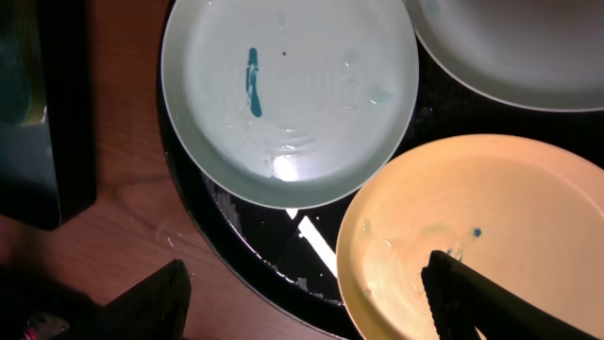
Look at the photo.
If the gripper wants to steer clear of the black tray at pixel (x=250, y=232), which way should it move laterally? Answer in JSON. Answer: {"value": "right"}
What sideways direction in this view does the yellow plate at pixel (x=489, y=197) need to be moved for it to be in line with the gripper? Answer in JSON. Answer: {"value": "left"}
